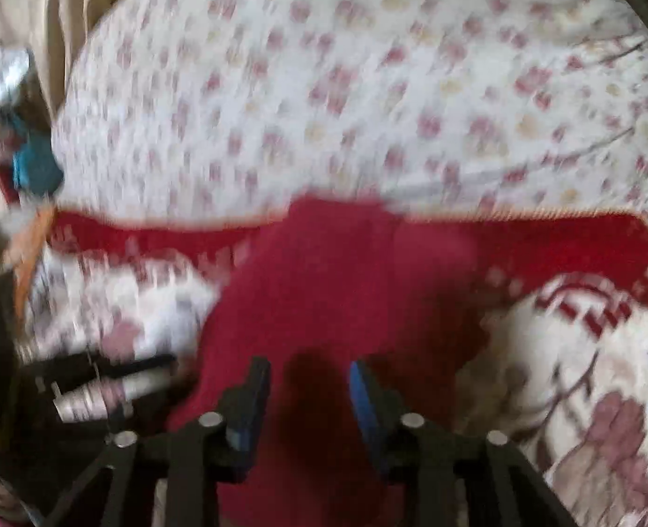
Which of the spot at pixel (552, 297) and the spot at pixel (268, 203) is at the front, depth-wise?
spot at pixel (552, 297)
Farther one, the spot at pixel (298, 240) or the spot at pixel (234, 77)?
spot at pixel (234, 77)
So how far away from us is the spot at pixel (517, 250) in this picture? (Unit: m) Leave out the unit.
0.261
Distance of the spot at pixel (517, 250) relative to the spot at pixel (298, 240)? (Unit: m) Leave out the unit.
0.233
what is distance of the spot at pixel (135, 274) to the camera
(Unit: m) Leave out the unit.
0.374
